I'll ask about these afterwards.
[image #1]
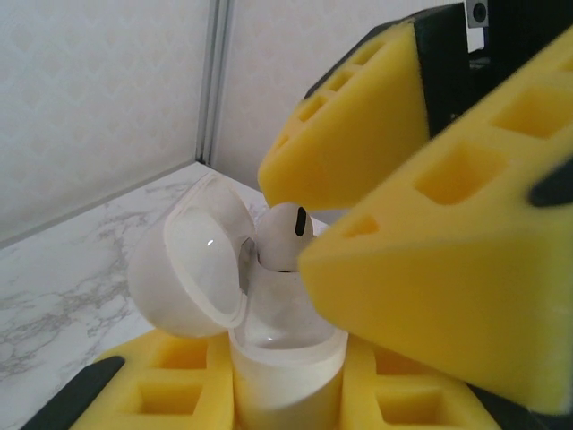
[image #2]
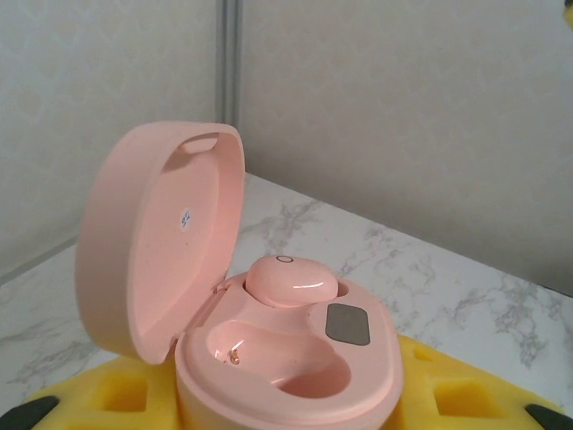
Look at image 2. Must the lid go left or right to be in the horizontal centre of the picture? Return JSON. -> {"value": "right"}
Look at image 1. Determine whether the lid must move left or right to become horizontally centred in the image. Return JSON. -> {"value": "right"}
